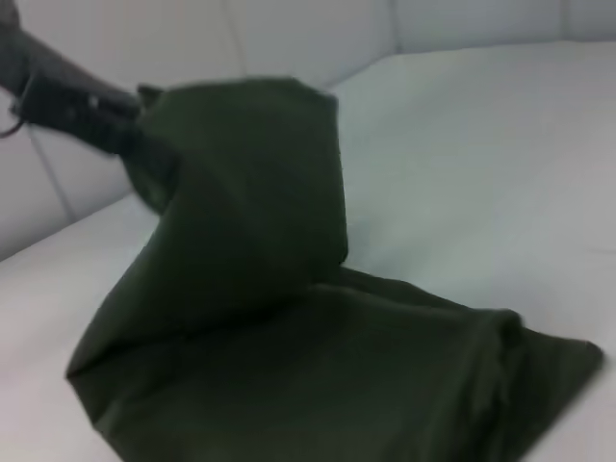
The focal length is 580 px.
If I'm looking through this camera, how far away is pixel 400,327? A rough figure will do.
about 43 centimeters
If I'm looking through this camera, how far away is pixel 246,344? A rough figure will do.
about 47 centimeters
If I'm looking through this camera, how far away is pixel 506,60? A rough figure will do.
about 100 centimeters
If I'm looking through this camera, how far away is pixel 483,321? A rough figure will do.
about 41 centimeters
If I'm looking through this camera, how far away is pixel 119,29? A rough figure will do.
about 89 centimeters
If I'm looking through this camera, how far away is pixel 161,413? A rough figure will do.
about 43 centimeters
